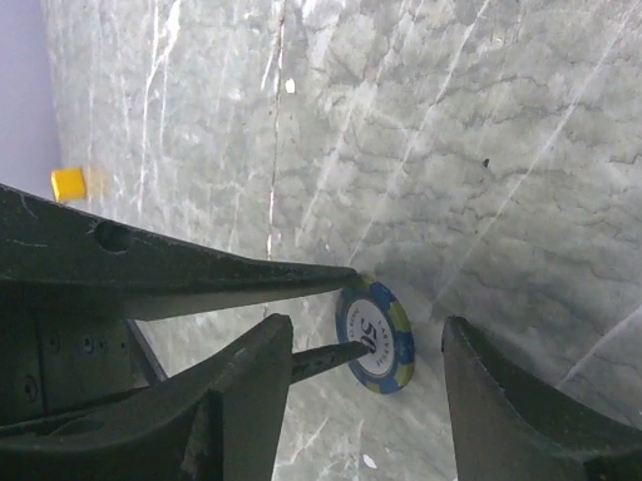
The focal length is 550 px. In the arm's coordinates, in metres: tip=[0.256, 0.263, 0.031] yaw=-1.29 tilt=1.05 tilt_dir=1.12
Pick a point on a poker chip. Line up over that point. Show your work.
Poker chip: pixel (371, 316)
Spot straight below the gripper: (427, 309)
Offset right in the image ≈ -0.026 m
Offset up in the image ≈ -0.009 m
Image right, in the arm's axes = (cos(yaw), sin(yaw)) = (cos(-1.29), sin(-1.29)) = (0.277, -0.961)
Image up, in the arm's axes = (-sin(yaw), cos(yaw)) = (0.961, 0.277)
Move = offset right × image right + offset up × image up = -0.026 × (0.277, -0.961) + (-0.009) × (0.961, 0.277) = (-0.016, 0.022) m
Target = tip + move = (0.256, 0.263) + (-0.016, 0.022) = (0.240, 0.285) m
Distance to move = √((-0.016)² + 0.022²) = 0.027 m
Already lined up (within 0.02 m)? 0.027 ≥ 0.02, so no
